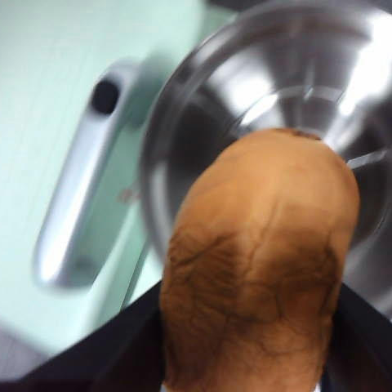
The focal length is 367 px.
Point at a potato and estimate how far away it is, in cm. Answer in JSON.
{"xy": [257, 266], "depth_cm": 8.3}
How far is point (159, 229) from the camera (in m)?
0.181
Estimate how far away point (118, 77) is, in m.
0.199
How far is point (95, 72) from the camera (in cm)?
24.1
